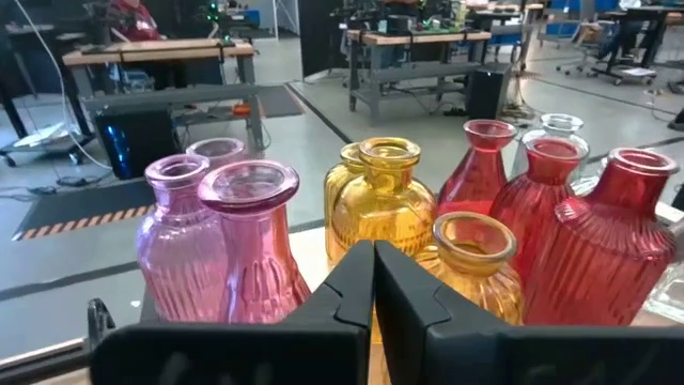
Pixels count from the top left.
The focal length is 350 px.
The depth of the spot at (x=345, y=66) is 5.25 m.
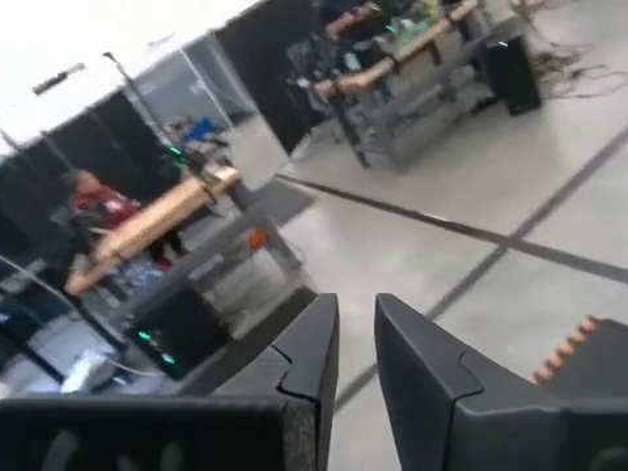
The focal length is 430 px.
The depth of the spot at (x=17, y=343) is 2.98 m.
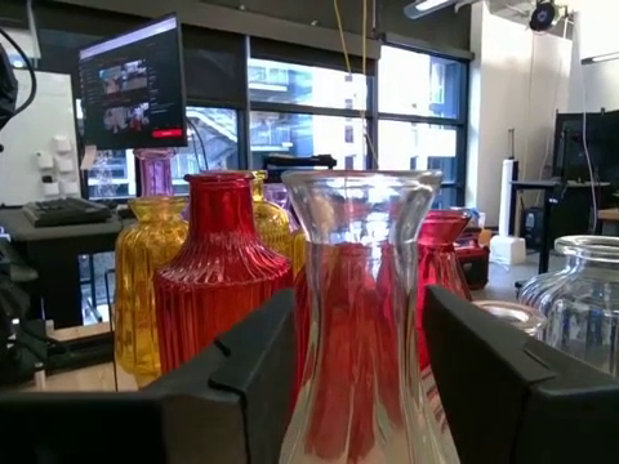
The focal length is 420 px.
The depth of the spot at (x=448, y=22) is 4.50 m.
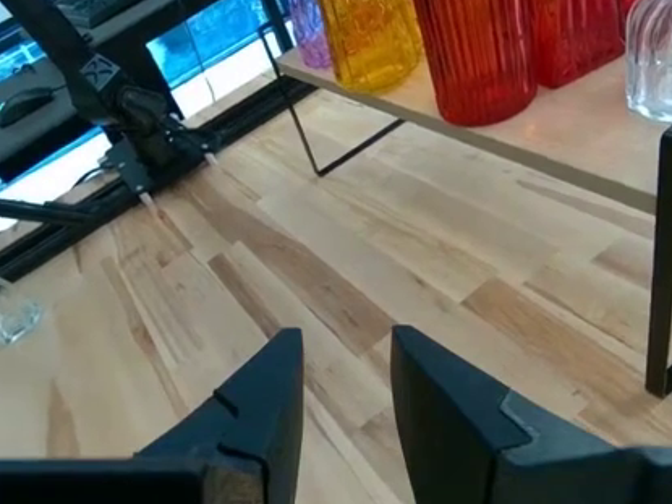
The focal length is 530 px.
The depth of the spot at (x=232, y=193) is 0.67 m.
